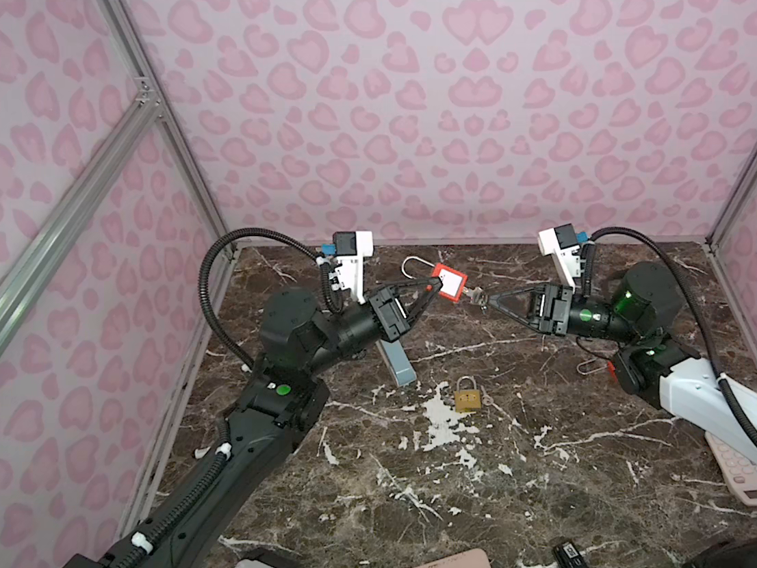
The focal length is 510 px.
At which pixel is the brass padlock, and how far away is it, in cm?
(465, 400), 95.2 cm
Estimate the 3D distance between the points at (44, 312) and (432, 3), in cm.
76.6
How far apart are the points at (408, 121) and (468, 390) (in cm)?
54.2
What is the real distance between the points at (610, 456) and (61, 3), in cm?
112.0
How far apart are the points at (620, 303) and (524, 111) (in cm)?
53.0
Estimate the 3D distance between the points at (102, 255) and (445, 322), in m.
0.628
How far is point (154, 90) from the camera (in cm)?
93.2
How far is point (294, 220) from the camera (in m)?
1.228
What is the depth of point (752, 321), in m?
1.135
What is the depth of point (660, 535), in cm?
81.6
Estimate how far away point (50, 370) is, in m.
0.741
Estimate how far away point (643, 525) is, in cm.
82.4
